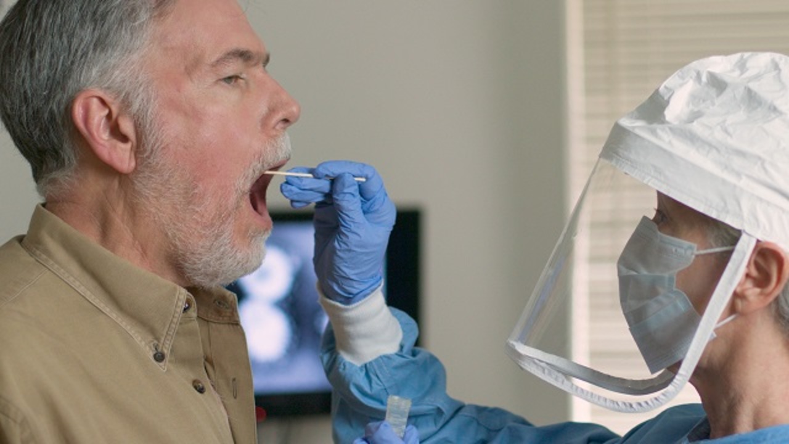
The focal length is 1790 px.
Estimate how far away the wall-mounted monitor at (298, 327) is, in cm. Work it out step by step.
Edge pixels: (308, 210), (308, 416)
Actual size ≈ 28.5 cm
Apparent size = 416 − 210 = 206 px
Depth = focal length × actual size ÷ apparent size = 1790 × 28.5 ÷ 206 = 247.6 cm
